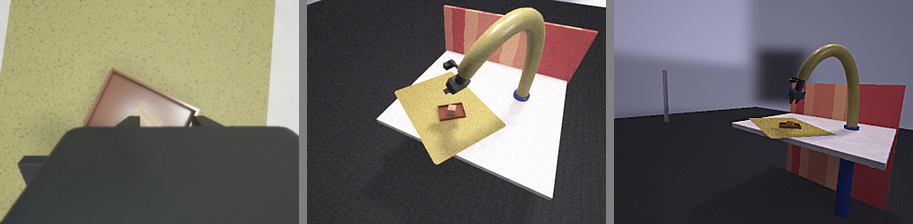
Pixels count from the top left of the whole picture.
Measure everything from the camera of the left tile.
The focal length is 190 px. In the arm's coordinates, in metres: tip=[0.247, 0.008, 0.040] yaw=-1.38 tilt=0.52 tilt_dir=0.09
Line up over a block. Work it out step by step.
Block: pixel (146, 115)
Where the gripper would land: (153, 121)
Gap right in the image ≈ -0.008 m
Gap up in the image ≈ 0.007 m
Image right, in the arm's axes = (cos(yaw), sin(yaw)) = (cos(-1.38), sin(-1.38)) = (0.190, -0.982)
Image up, in the arm's axes = (-sin(yaw), cos(yaw)) = (0.982, 0.190)
Move = gap right · image right + gap up · image up = -0.008 · (0.190, -0.982) + 0.007 · (0.982, 0.190) = (0.005, 0.009) m
Goal = tip + move = (0.247, 0.008) + (0.005, 0.009) = (0.252, 0.017) m
Distance to move = √(0.005² + 0.009²) = 0.010 m
Lined up before moving (within 0.02 m)? 0.010 < 0.02, so yes
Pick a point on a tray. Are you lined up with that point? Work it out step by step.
Tray: pixel (129, 96)
Where the gripper would land: (153, 121)
Gap right in the image ≈ -0.031 m
Gap up in the image ≈ 0.035 m
Image right, in the arm's axes = (cos(yaw), sin(yaw)) = (cos(-1.38), sin(-1.38)) = (0.190, -0.982)
Image up, in the arm's axes = (-sin(yaw), cos(yaw)) = (0.982, 0.190)
Move = gap right · image right + gap up · image up = -0.031 · (0.190, -0.982) + 0.035 · (0.982, 0.190) = (0.028, 0.037) m
Goal = tip + move = (0.247, 0.008) + (0.028, 0.037) = (0.275, 0.045) m
Distance to move = √(0.028² + 0.037²) = 0.046 m
Lined up (within 0.02 m)? 0.046 ≥ 0.02, so no
